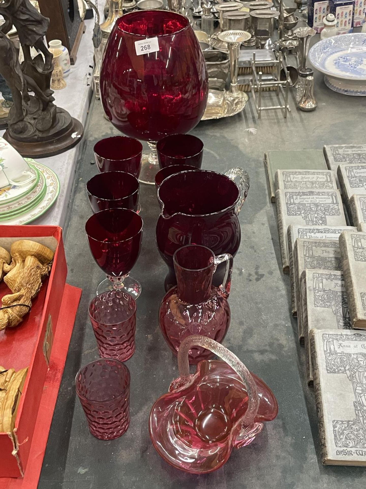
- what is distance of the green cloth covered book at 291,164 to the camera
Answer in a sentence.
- Measured from the camera, the green cloth covered book at 291,164 is 53.3 in away.
